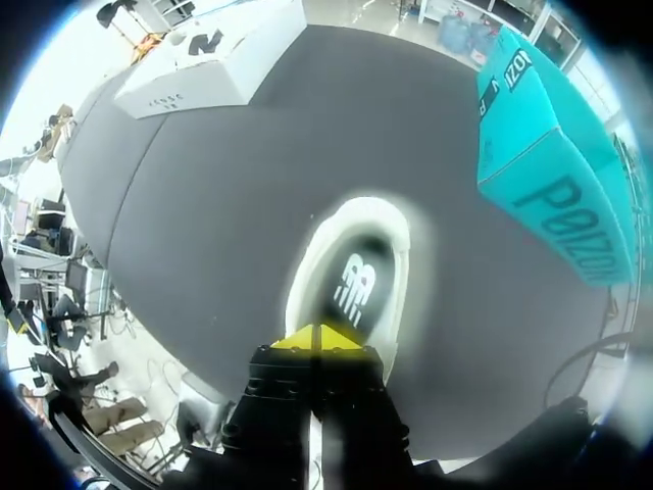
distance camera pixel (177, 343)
245 mm
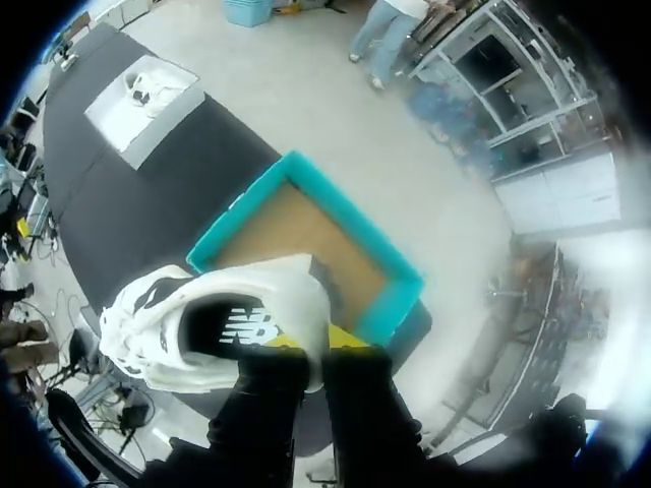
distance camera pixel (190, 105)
433 mm
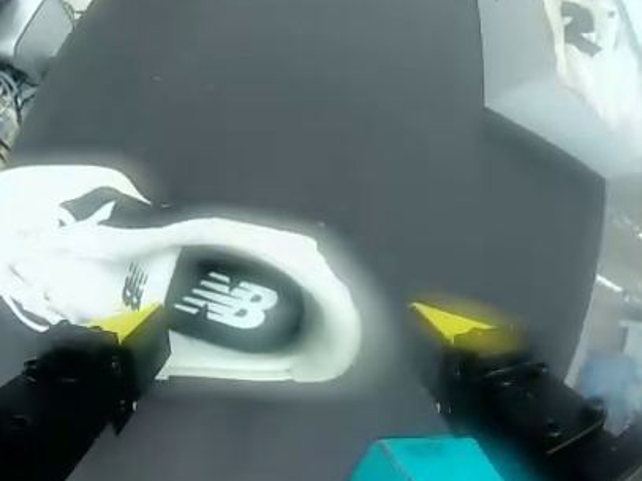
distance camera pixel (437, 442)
287 mm
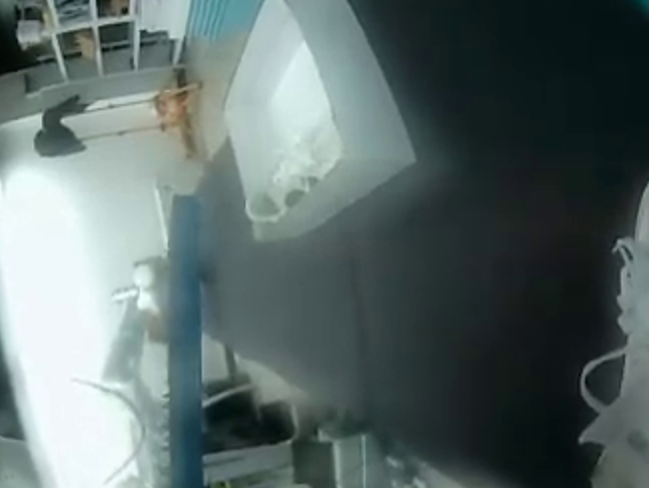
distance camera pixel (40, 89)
4131 mm
